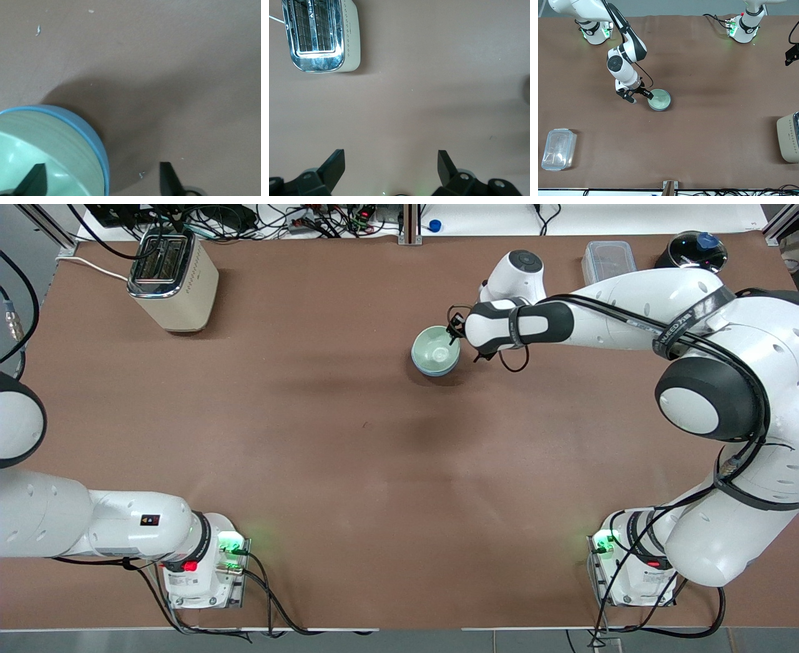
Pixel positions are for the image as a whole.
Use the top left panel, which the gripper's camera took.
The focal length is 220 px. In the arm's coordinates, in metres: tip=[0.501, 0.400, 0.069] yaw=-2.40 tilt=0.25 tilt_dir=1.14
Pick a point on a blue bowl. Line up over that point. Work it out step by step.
Blue bowl: at (90, 135)
Where the gripper would land: (103, 168)
Error right in the image ≈ -0.014 m
Error up in the image ≈ 0.018 m
Image right, in the arm's axes = (cos(yaw), sin(yaw)) = (cos(-2.40), sin(-2.40)) = (-0.737, -0.675)
Image up, in the arm's axes = (-sin(yaw), cos(yaw)) = (0.675, -0.737)
Move = error right × image right + error up × image up = -0.014 × (-0.737, -0.675) + 0.018 × (0.675, -0.737) = (0.022, -0.004) m
Goal = tip + move = (0.501, 0.400) + (0.022, -0.004) = (0.523, 0.396) m
Length of the move = √(0.022² + (-0.004)²) = 0.022 m
Lined up before the move (within 0.02 m)? 0.022 ≥ 0.02, so no
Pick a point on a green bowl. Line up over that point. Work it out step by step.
Green bowl: at (20, 162)
Where the gripper would land: (103, 168)
Error right in the image ≈ -0.097 m
Error up in the image ≈ -0.025 m (measured in the arm's xy plane; from this camera angle, the point appears above the landing spot)
Image right, in the arm's axes = (cos(yaw), sin(yaw)) = (cos(-2.40), sin(-2.40)) = (-0.737, -0.675)
Image up, in the arm's axes = (-sin(yaw), cos(yaw)) = (0.675, -0.737)
Move = error right × image right + error up × image up = -0.097 × (-0.737, -0.675) + (-0.025) × (0.675, -0.737) = (0.055, 0.084) m
Goal = tip + move = (0.501, 0.400) + (0.055, 0.084) = (0.556, 0.484) m
Length of the move = √(0.055² + 0.084²) = 0.100 m
Lined up before the move (within 0.02 m)? 0.100 ≥ 0.02, so no
